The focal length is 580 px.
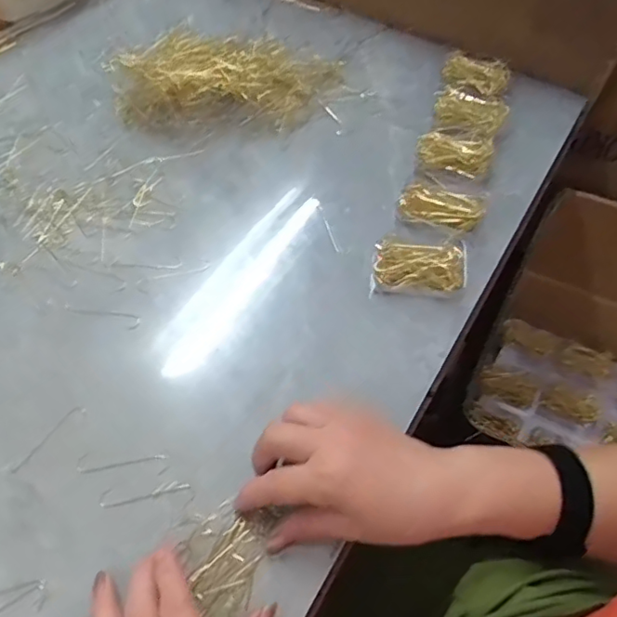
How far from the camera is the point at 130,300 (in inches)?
19.03

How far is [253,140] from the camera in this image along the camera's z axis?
0.598 m

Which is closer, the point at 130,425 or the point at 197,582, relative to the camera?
the point at 197,582

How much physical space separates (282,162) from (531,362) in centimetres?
48.0

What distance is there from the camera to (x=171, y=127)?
0.601m

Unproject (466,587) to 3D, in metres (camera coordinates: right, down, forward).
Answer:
(0.144, 0.253, 0.525)

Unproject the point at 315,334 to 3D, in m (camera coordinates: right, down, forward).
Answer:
(0.006, 0.021, 0.470)

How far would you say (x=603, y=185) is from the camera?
2.594 ft

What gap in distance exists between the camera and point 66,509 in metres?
0.390

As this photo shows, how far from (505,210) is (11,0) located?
675mm

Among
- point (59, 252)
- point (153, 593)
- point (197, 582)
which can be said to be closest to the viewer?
point (153, 593)

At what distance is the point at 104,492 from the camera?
0.397 meters

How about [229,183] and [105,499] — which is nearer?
[105,499]

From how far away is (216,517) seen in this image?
0.385 m

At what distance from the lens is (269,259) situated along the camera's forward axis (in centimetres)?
51.1

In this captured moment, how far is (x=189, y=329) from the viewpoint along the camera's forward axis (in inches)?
18.56

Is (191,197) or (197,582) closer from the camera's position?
(197,582)

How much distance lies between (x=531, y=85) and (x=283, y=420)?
49.3 cm

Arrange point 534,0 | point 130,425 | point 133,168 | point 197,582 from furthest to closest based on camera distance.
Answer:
1. point 534,0
2. point 133,168
3. point 130,425
4. point 197,582

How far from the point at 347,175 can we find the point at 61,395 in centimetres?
31.9

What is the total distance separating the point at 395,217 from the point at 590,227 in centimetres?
29.1

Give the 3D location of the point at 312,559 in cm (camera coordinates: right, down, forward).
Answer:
(0.3, 16.5, 38.0)

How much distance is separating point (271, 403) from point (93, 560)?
0.158 metres
